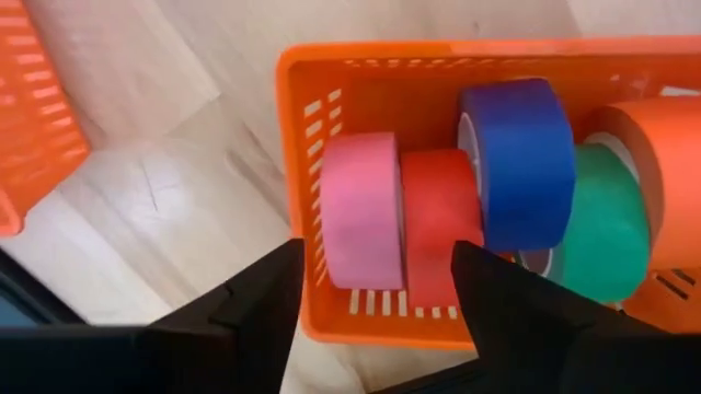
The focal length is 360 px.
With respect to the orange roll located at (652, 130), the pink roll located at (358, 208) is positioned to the left in the frame.
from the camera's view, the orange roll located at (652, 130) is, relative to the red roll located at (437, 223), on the right.
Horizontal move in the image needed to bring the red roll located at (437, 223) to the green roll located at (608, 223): right.
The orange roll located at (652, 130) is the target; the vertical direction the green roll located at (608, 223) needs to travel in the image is up.
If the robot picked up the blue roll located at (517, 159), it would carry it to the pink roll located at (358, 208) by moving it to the left in the frame.
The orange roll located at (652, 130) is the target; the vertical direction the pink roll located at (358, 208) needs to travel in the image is up.
